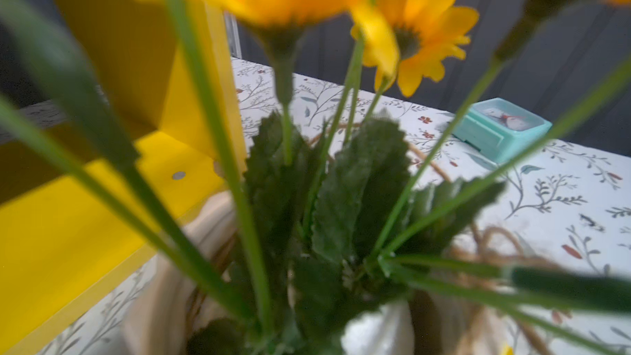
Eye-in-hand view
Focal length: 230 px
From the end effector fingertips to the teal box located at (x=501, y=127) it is 24.6 cm.
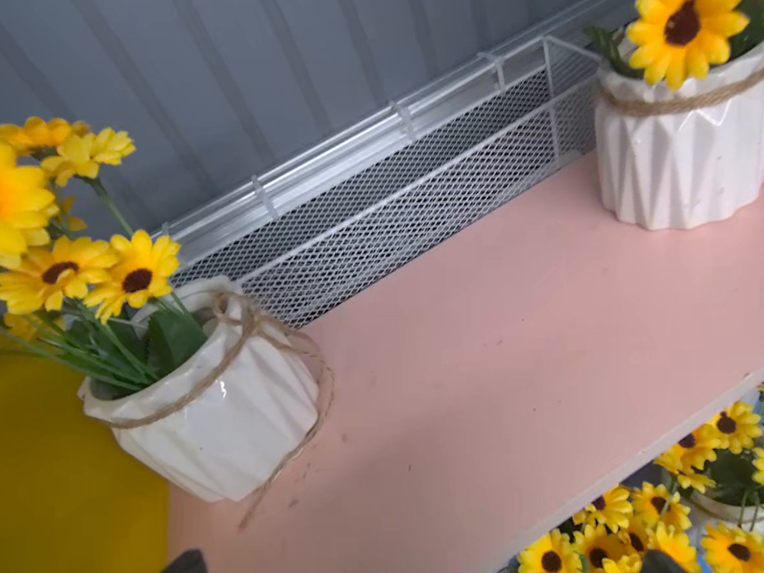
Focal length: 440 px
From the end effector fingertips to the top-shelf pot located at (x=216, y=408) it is 14.1 cm.
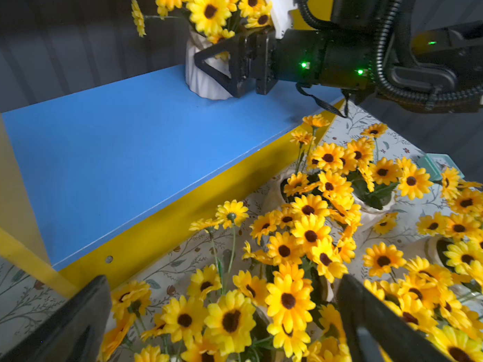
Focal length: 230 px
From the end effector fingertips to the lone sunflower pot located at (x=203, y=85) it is 28.7 cm.
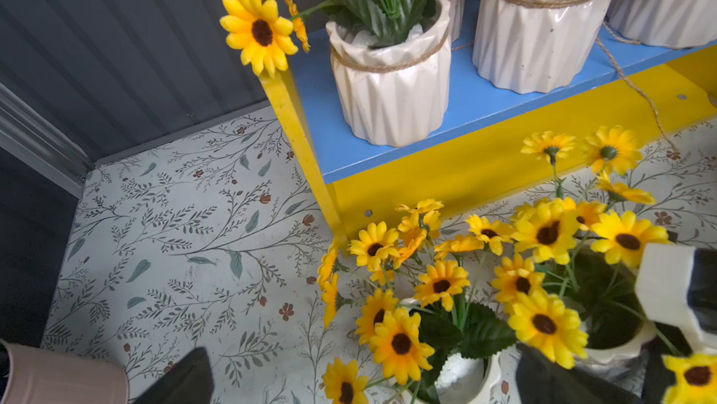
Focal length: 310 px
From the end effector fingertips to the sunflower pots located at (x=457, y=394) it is 16.9 cm.
